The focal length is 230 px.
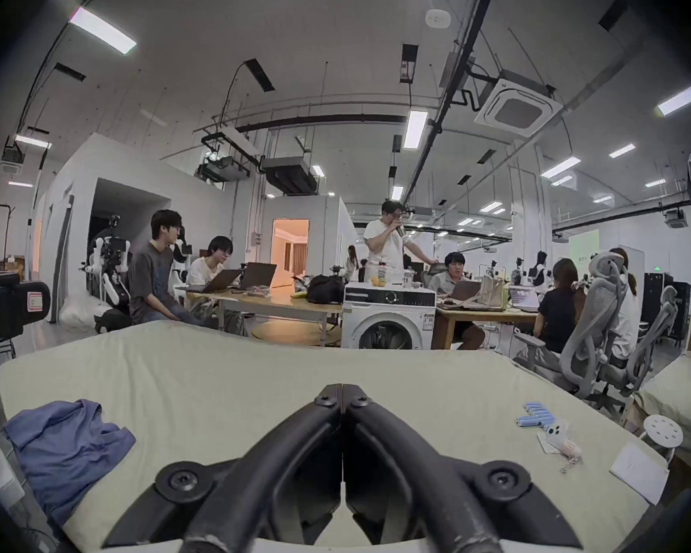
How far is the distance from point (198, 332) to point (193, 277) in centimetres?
88.1

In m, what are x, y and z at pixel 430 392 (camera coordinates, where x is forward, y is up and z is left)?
(0.645, -0.370, -0.274)

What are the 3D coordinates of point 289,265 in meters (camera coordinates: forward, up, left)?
(6.793, 0.329, 1.673)

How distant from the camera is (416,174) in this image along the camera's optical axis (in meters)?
5.609

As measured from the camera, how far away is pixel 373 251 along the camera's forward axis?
2205mm

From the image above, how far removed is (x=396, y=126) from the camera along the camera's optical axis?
5601mm

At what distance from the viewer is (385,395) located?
627 mm

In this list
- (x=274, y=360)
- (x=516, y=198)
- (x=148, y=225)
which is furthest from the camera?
(x=516, y=198)

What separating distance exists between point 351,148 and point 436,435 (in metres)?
7.899

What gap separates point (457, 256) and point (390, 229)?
791 mm

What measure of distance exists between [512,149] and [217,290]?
788.4cm

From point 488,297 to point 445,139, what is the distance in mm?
6457

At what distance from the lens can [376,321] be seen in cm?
140.3

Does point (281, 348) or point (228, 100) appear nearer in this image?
point (281, 348)

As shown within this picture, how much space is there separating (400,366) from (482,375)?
0.343 metres

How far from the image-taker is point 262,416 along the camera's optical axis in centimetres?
47.2

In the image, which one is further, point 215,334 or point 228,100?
point 228,100

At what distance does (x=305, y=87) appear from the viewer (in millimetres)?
4139

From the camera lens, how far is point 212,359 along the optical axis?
0.749 meters

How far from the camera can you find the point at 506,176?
5854 mm

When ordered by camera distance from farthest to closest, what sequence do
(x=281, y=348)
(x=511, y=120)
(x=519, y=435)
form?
(x=511, y=120) > (x=281, y=348) > (x=519, y=435)

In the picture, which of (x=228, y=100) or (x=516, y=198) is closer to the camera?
(x=228, y=100)

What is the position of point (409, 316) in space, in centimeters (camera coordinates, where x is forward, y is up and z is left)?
(137.9, -24.5, -39.6)
